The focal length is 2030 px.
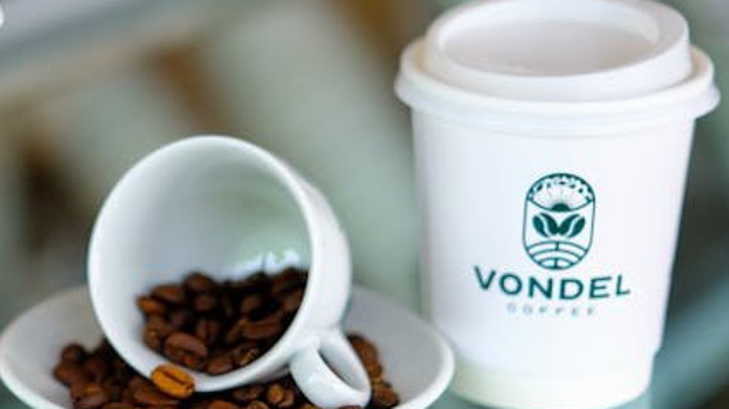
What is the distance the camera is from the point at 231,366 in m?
0.68

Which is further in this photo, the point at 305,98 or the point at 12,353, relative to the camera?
the point at 305,98

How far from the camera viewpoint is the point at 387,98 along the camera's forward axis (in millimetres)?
1066

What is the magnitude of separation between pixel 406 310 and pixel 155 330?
0.10 m

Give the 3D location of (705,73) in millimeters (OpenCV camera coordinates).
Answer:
(118, -45, 724)

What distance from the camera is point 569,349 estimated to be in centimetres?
73

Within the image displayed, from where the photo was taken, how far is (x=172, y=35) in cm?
114

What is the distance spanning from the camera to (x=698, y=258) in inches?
36.0

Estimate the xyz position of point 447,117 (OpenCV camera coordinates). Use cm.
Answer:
(3, -3, 70)

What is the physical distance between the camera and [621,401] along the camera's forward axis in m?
0.76

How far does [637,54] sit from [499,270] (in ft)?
0.29

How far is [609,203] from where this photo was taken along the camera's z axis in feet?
2.31

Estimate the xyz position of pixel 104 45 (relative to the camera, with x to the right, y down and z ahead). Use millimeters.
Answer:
(-144, -88, 1119)

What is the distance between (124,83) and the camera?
3.48ft

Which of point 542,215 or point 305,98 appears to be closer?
point 542,215

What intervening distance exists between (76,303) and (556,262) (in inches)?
7.1

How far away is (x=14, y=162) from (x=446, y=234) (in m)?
0.30

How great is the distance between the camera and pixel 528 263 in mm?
715

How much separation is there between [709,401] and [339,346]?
167 millimetres

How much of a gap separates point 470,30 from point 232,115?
29cm

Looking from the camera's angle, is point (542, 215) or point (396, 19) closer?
point (542, 215)
